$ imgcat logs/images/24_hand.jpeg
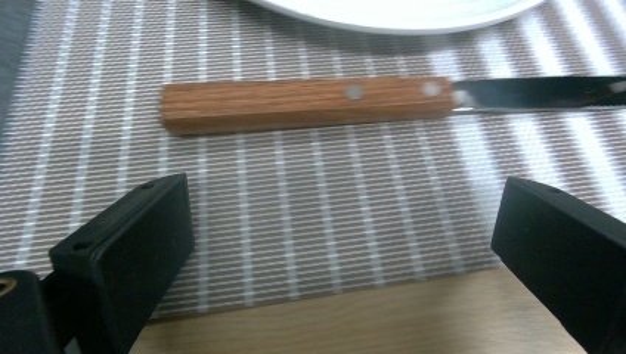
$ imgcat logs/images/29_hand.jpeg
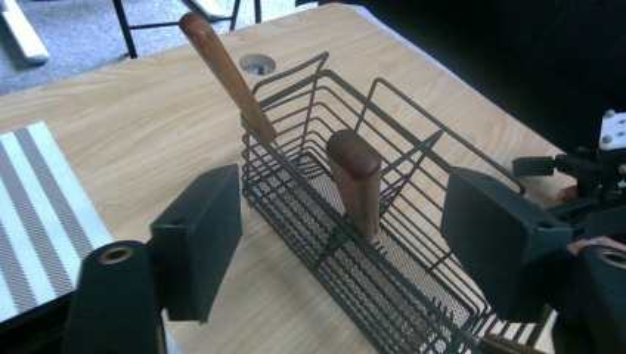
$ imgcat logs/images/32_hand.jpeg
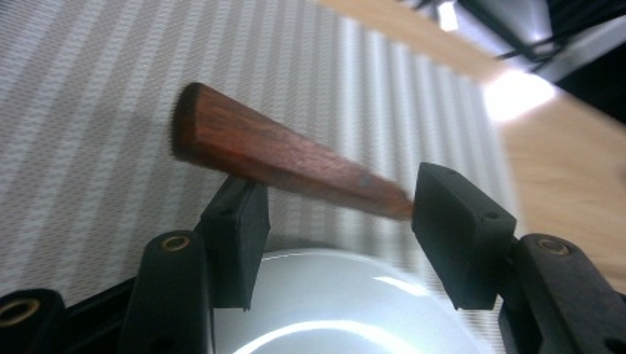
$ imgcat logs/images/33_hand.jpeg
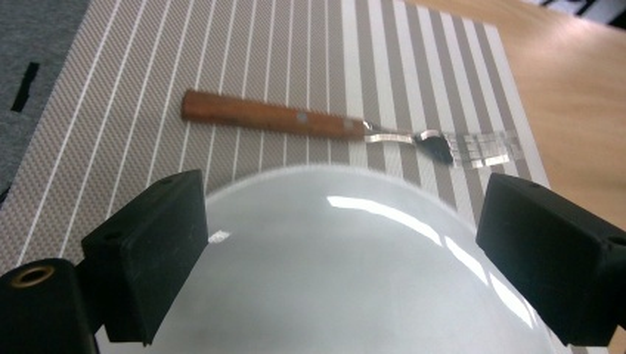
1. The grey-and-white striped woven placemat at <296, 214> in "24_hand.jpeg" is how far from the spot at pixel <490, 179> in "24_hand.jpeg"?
roughly 2.7 inches
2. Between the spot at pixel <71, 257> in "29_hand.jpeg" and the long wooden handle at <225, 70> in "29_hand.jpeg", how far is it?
roughly 8.5 inches
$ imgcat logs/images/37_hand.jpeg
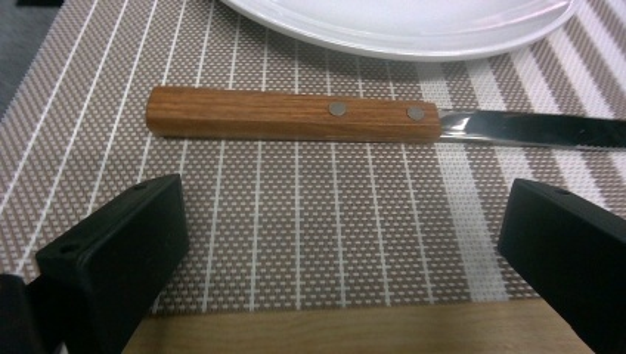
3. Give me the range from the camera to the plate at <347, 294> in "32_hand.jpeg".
roughly 5.2 inches
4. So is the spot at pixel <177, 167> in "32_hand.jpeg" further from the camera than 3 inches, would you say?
yes
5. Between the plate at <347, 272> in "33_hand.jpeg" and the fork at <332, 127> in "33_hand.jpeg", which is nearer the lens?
the plate
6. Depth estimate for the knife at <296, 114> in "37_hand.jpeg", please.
roughly 4.2 inches
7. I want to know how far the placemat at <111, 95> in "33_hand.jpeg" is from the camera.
roughly 6.4 inches
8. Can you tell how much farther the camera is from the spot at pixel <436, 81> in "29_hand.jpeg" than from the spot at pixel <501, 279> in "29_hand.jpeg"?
roughly 16.1 inches
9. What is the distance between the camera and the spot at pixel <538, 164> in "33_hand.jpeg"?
roughly 9.0 inches
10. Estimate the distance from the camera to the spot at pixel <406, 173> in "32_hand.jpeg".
roughly 7.6 inches
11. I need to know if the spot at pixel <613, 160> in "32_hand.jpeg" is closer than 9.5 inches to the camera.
no
